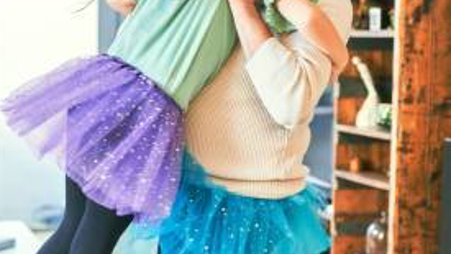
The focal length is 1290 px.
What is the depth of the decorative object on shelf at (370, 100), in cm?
493.4
